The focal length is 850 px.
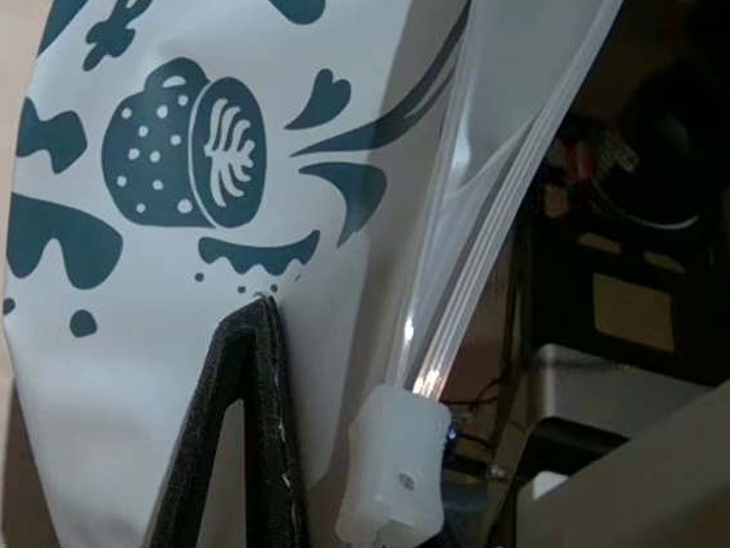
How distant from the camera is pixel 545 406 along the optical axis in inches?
20.14

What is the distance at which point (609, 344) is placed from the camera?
1.838 ft

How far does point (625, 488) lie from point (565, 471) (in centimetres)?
11.0

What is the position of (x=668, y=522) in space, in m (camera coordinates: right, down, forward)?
(0.124, 0.105, 0.373)

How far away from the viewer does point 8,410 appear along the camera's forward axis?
0.20m

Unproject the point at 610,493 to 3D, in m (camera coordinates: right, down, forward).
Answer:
(0.112, 0.103, 0.412)

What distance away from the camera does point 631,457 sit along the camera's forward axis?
0.41 m

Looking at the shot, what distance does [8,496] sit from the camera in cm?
19.3

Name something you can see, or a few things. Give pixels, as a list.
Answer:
- slider (393,470)

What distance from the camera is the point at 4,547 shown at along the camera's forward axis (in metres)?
0.19

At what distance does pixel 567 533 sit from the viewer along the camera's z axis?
1.426ft

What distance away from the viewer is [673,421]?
15.17 inches
